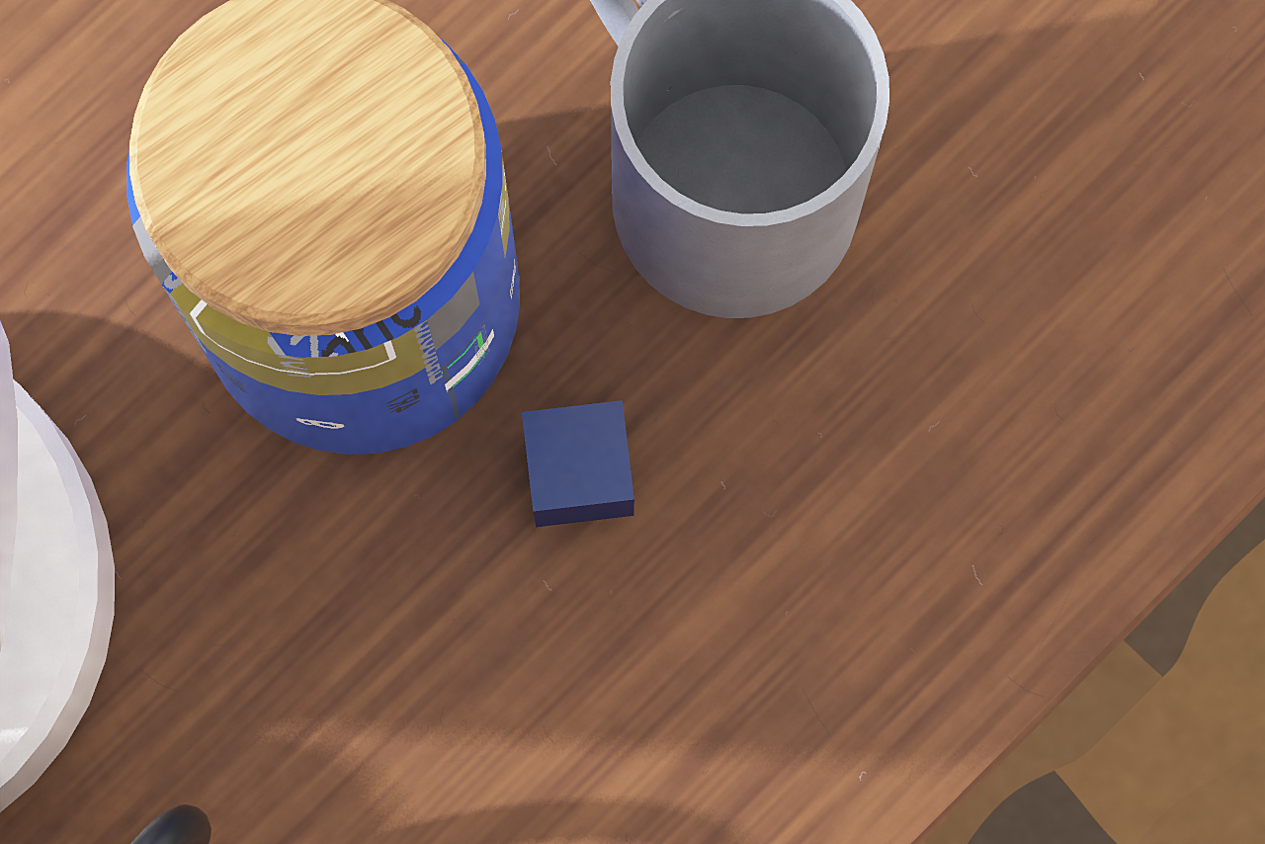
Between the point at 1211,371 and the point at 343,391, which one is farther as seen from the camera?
the point at 1211,371

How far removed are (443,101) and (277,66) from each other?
0.038 m

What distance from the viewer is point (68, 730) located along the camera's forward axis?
2.659 ft

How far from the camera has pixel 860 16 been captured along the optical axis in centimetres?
75.5

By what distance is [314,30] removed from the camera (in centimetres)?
70.2

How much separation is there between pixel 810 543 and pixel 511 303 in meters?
0.103

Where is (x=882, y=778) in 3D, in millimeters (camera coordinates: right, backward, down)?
(64, -819, 92)

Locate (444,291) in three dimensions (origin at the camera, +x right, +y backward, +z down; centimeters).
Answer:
(-4.2, -71.0, -2.9)

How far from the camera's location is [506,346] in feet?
2.700

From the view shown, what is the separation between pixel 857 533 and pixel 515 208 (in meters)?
0.126

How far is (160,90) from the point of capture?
700 millimetres

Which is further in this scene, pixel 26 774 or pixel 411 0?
pixel 411 0

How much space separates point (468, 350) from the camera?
772mm

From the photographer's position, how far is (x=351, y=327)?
2.297 feet

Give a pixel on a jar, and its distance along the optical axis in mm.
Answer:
[329, 217], 694 mm

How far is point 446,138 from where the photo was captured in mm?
698

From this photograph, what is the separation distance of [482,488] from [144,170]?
0.554 ft

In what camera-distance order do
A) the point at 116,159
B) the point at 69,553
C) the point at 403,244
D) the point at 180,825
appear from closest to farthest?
the point at 403,244, the point at 180,825, the point at 69,553, the point at 116,159
